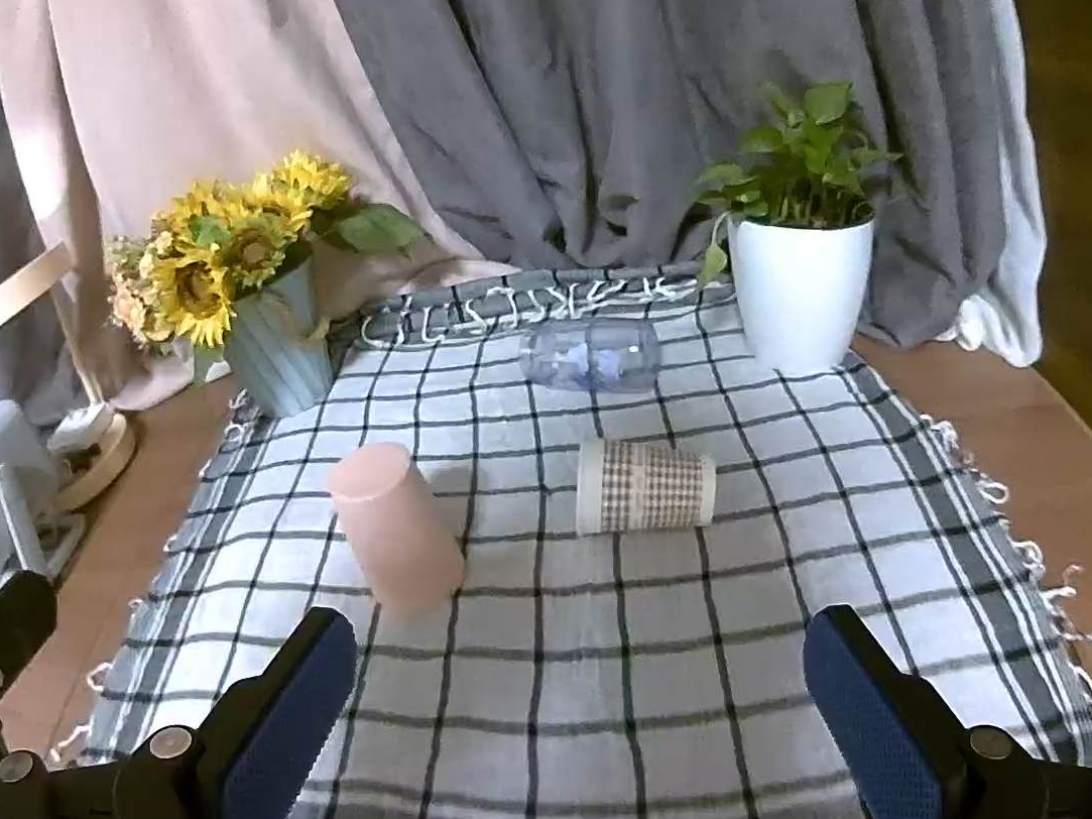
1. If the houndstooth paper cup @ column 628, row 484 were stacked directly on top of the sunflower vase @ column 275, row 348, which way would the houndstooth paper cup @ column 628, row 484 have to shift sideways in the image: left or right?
left
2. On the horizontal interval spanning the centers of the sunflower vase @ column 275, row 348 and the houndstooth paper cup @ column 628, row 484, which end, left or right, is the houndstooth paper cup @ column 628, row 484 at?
right
